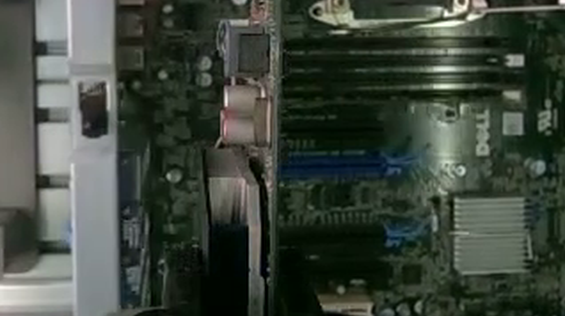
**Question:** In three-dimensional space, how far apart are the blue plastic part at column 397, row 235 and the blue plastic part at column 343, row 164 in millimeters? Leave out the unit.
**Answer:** 50

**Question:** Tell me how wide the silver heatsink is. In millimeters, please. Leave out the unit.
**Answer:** 44

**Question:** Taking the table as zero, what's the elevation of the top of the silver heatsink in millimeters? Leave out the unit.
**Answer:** 18

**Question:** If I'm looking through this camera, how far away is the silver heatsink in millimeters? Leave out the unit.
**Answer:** 403

